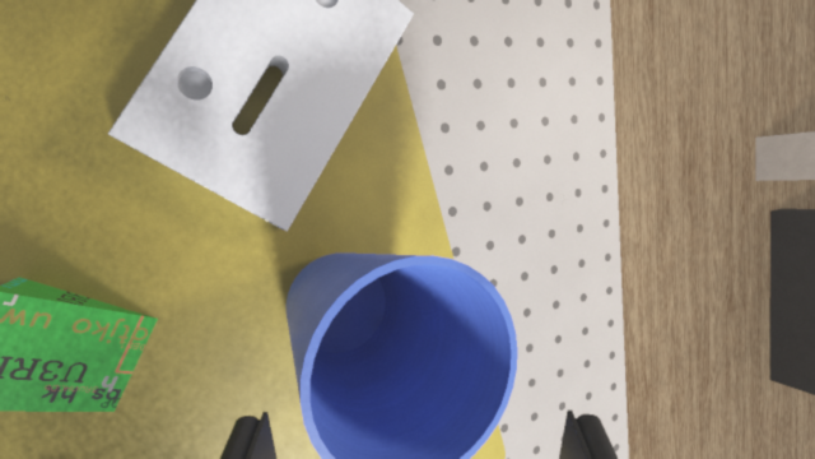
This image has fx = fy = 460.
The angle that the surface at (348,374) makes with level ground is 83°.
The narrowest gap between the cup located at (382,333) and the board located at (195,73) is 0.9 inches.
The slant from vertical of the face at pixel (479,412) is 7°.
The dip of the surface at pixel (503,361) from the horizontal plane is 82°.
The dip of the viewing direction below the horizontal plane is 66°.
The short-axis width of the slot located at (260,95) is 0.3 inches.
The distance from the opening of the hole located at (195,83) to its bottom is 0.3 inches.
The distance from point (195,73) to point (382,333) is 6.3 inches.
